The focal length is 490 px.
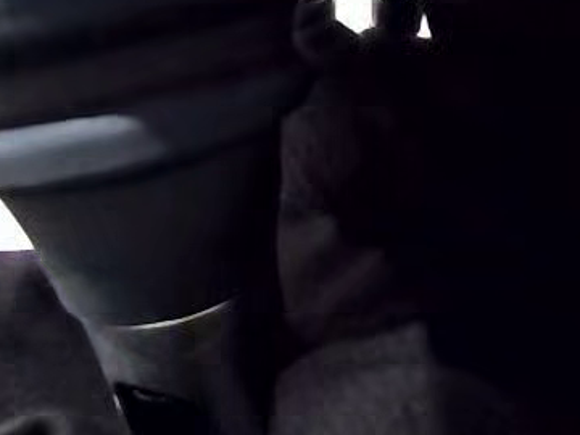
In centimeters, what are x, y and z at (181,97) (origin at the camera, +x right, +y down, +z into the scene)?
(-1.2, -1.4, 5.5)

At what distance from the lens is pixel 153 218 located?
0.203 ft

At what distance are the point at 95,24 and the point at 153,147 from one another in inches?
0.53

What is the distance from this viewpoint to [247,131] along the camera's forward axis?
0.192ft

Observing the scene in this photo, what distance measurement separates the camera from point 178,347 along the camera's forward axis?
68 mm

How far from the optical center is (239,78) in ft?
0.185

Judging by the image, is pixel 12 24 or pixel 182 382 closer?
pixel 12 24

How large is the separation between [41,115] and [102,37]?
0.012m

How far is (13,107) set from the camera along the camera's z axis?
0.055 metres

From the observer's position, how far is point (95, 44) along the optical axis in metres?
0.051

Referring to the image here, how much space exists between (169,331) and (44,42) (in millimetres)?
38

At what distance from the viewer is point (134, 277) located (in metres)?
0.064

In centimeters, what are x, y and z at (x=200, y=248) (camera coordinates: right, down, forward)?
(-1.2, 0.4, 6.4)

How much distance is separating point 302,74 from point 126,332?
4.1cm

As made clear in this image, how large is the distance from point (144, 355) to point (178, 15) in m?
0.045

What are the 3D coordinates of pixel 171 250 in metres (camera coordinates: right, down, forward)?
(-0.015, 0.004, 0.063)

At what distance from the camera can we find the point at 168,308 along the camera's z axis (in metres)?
0.066

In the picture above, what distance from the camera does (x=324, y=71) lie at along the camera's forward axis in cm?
7.5
